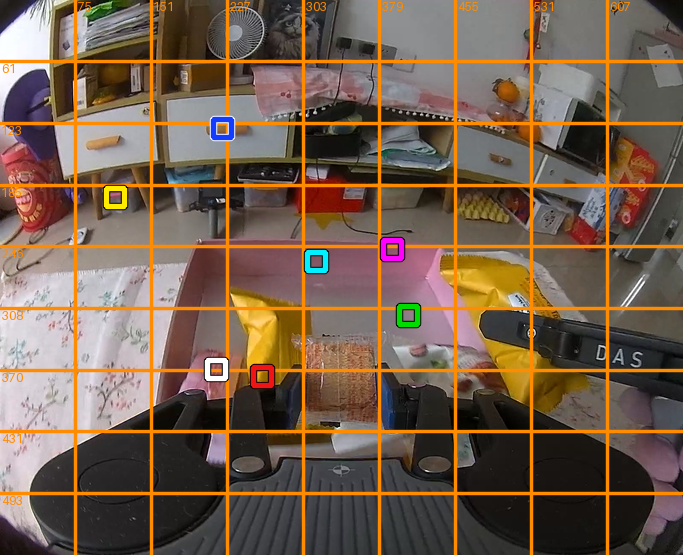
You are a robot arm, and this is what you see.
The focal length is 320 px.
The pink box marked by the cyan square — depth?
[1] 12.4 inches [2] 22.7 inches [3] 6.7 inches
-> 1
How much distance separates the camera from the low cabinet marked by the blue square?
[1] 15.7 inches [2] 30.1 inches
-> 2
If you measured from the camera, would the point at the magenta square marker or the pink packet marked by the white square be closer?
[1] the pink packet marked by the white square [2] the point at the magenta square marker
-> 1
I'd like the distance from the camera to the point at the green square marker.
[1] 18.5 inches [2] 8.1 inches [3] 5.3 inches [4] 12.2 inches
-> 4
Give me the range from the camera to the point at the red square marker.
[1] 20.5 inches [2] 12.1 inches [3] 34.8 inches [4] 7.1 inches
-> 4
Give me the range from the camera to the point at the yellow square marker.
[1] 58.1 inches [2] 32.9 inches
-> 2
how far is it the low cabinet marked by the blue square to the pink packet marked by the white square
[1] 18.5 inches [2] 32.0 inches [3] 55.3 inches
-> 2
